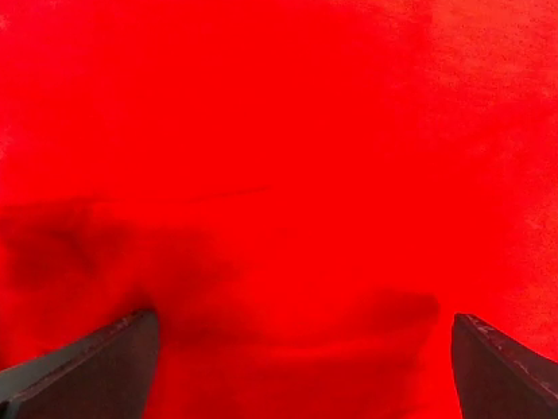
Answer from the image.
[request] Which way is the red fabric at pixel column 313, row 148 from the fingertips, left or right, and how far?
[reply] To line the gripper up with the red fabric, it needs to move 0.3 cm to the right.
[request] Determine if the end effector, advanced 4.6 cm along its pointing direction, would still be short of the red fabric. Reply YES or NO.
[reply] NO
